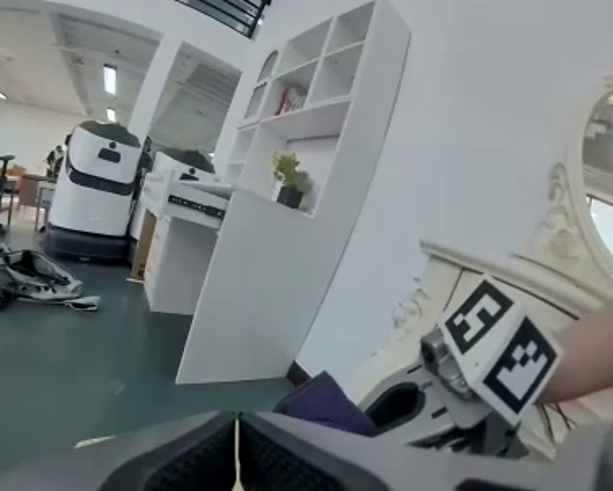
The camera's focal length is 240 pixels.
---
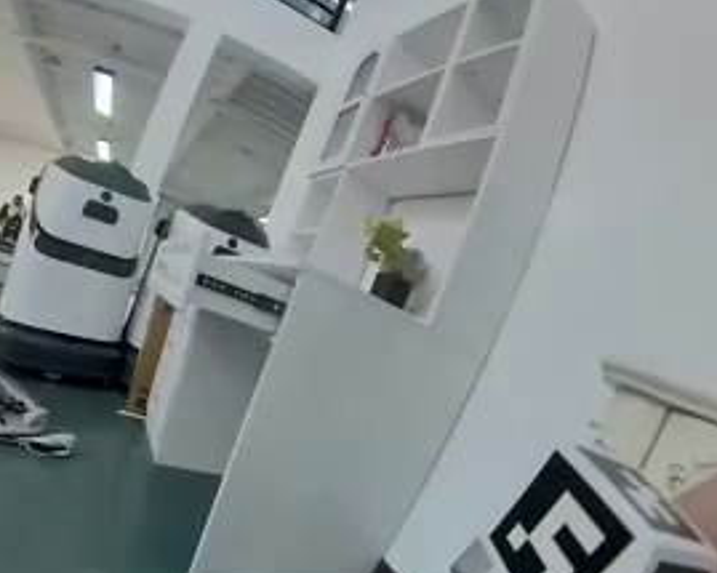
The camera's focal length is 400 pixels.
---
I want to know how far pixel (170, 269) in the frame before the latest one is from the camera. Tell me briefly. It's about 118.5 centimeters away.
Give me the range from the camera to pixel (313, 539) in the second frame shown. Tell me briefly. It's roughly 87.1 centimeters from the lens.
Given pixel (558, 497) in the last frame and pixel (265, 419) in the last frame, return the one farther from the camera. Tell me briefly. Pixel (265, 419) in the last frame, it's more distant.
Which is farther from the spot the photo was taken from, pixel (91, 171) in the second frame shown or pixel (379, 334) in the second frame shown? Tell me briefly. The farther one is pixel (91, 171) in the second frame shown.
